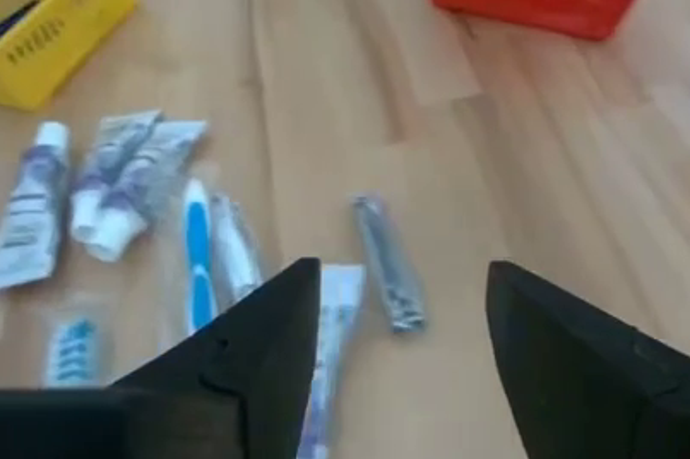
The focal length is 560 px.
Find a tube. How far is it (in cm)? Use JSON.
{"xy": [29, 232], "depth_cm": 28.0}
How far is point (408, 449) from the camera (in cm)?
22.2
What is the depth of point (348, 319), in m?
0.24
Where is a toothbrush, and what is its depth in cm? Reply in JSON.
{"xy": [197, 240], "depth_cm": 27.2}
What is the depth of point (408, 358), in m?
0.24
